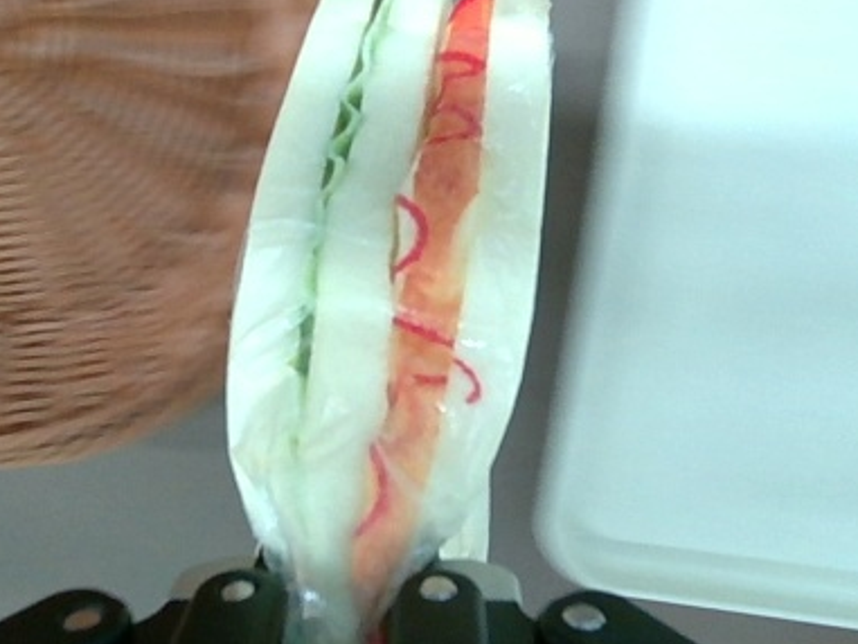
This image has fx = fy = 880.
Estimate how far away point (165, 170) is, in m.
0.306
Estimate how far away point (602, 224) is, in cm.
31.0
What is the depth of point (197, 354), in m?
0.287
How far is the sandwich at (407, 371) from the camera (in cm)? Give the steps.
Actual span ≈ 4.4 cm
Edges: (231, 353), (518, 383)
Span in pixels = √((518 − 231)² + (383 − 353)²) = 289 px
Distance from the camera = focal length × actual span / span in pixels = 880 × 4.4 / 289 = 13.4 cm
